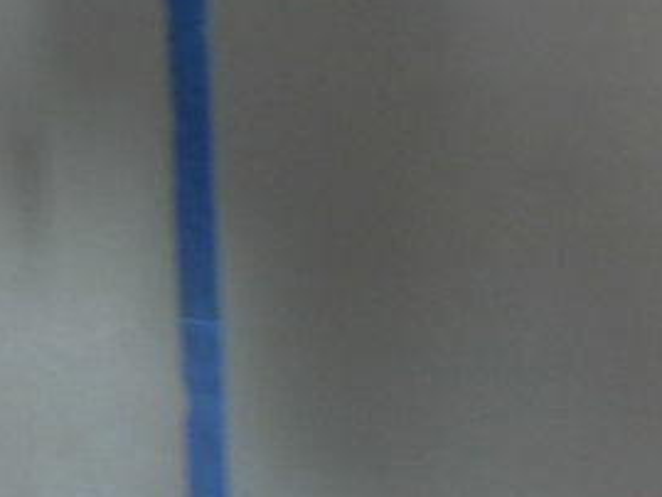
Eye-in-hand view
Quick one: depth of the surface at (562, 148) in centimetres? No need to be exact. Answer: 29 centimeters.
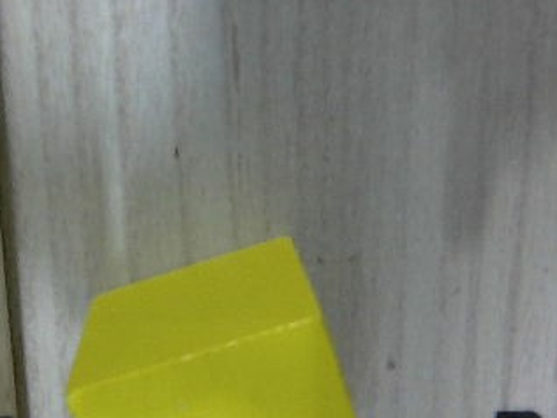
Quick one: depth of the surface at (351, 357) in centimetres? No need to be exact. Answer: 21 centimeters.
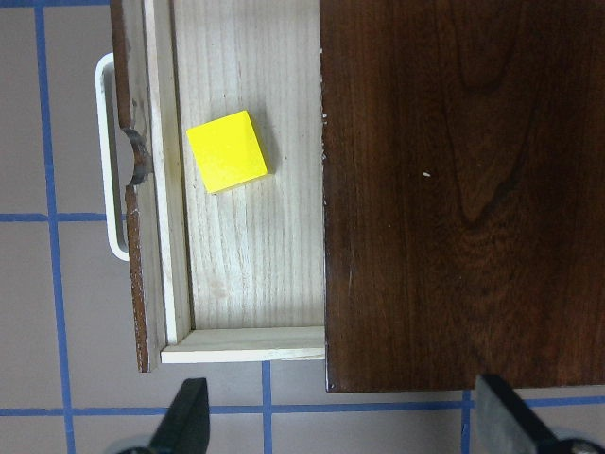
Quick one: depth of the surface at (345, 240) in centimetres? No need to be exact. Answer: 30 centimeters.
